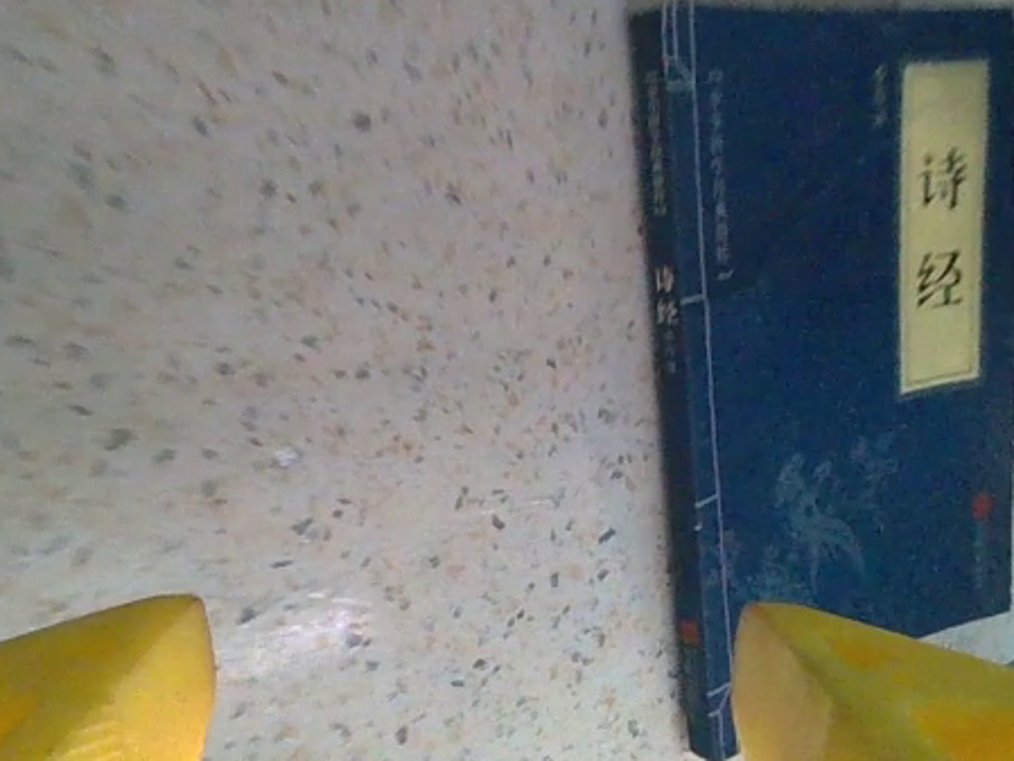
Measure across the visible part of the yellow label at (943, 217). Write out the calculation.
True size ≈ 9.2 cm
Edges: (943, 62), (943, 385)
Size in pixels = 385 − 62 = 323 px
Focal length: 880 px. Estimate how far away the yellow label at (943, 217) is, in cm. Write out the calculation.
Distance = focal length × true size / size in pixels = 880 × 9.2 / 323 = 25.1 cm
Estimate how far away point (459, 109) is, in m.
0.175
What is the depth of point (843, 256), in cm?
23.2
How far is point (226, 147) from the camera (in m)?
0.148
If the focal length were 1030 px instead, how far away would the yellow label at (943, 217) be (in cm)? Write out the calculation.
Distance = focal length × true size / size in pixels = 1030 × 9.2 / 323 = 29.3 cm
